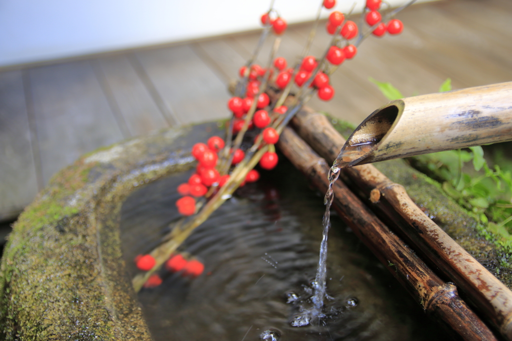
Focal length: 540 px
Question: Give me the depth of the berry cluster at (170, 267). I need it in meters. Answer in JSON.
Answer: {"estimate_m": 0.330}

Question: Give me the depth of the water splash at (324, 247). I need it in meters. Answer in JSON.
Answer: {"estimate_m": 0.322}

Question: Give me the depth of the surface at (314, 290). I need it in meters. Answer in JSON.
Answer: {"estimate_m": 0.313}

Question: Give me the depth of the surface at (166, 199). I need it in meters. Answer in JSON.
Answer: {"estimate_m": 0.371}

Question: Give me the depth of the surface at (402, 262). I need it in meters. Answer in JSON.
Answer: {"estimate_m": 0.278}

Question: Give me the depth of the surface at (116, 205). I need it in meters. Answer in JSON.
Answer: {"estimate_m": 0.360}

